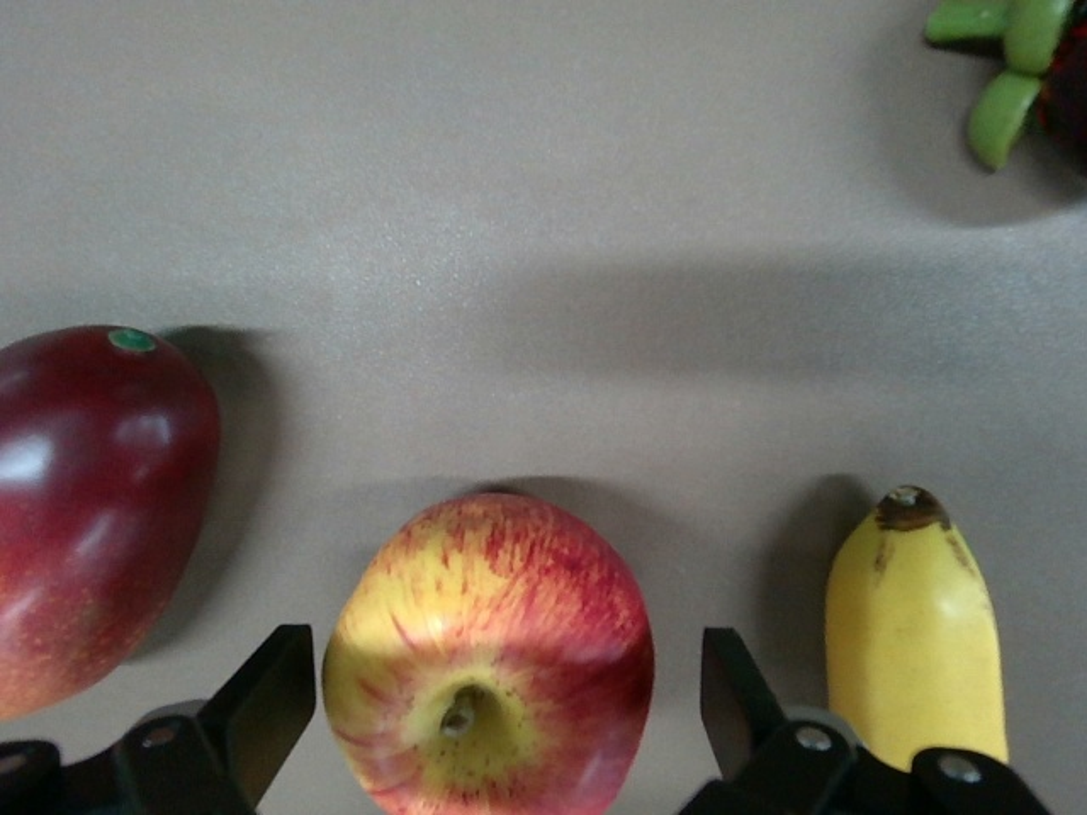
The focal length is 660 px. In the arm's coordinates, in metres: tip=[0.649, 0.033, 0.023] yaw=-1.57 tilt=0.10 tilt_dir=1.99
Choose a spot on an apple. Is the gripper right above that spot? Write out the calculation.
Apple: at (488, 654)
Going straight down, the gripper lands at: (507, 663)
Gap right in the image ≈ 0.003 m
Gap up in the image ≈ 0.020 m
Image right, in the arm's axes = (cos(yaw), sin(yaw)) = (cos(-1.57), sin(-1.57)) = (0.001, -1.000)
Image up, in the arm's axes = (-sin(yaw), cos(yaw)) = (1.000, 0.001)
Move = gap right × image right + gap up × image up = 0.003 × (0.001, -1.000) + 0.020 × (1.000, 0.001) = (0.020, -0.003) m
Goal = tip + move = (0.649, 0.033) + (0.020, -0.003) = (0.669, 0.030) m
Distance to move = √(0.020² + (-0.003)²) = 0.02022 m
Lined up (within 0.02 m)? 0.02022 ≥ 0.02, so no
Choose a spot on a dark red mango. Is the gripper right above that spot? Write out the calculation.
Dark red mango: at (85, 493)
Going straight down, the gripper lands at: (507, 663)
Gap right in the image ≈ -0.090 m
Gap up in the image ≈ 0.049 m
Image right, in the arm's axes = (cos(yaw), sin(yaw)) = (cos(-1.57), sin(-1.57)) = (0.001, -1.000)
Image up, in the arm's axes = (-sin(yaw), cos(yaw)) = (1.000, 0.001)
Move = gap right × image right + gap up × image up = -0.090 × (0.001, -1.000) + 0.049 × (1.000, 0.001) = (0.049, 0.090) m
Goal = tip + move = (0.649, 0.033) + (0.049, 0.090) = (0.698, 0.123) m
Distance to move = √(0.049² + 0.090²) = 0.102 m
Lined up (within 0.02 m)? 0.102 ≥ 0.02, so no
